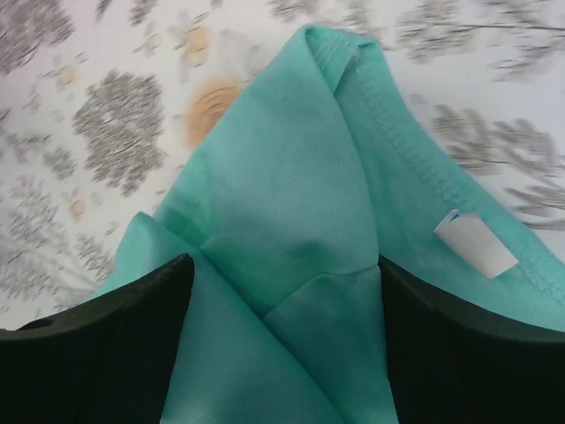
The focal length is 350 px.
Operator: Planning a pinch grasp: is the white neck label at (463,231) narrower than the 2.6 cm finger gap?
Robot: Yes
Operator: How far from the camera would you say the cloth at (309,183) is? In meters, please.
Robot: The distance from the camera to the cloth at (309,183) is 0.132 m.
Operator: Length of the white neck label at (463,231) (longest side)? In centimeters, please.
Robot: The object referred to as the white neck label at (463,231) is roughly 2.8 cm long.
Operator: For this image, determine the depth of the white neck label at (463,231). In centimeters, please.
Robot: The estimated depth of the white neck label at (463,231) from the camera is 13.0 cm.
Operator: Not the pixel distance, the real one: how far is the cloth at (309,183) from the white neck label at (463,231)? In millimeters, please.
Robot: The real-world distance between the cloth at (309,183) and the white neck label at (463,231) is approximately 61 mm.
